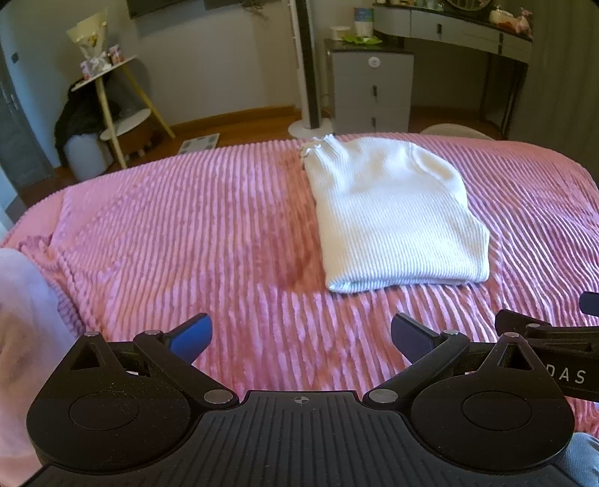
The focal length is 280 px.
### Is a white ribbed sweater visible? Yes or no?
Yes

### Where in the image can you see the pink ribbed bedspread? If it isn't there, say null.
(188, 239)

